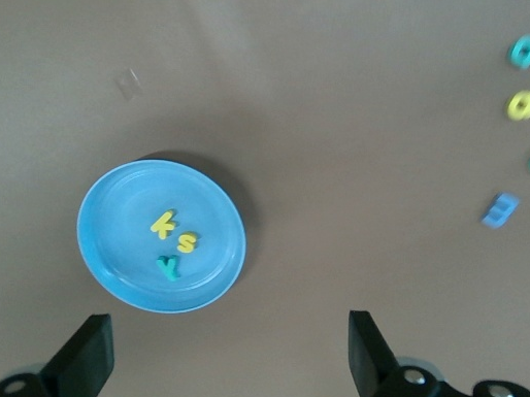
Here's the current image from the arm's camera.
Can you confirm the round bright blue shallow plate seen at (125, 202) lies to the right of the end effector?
No

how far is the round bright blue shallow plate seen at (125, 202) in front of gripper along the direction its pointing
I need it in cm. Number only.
30.8

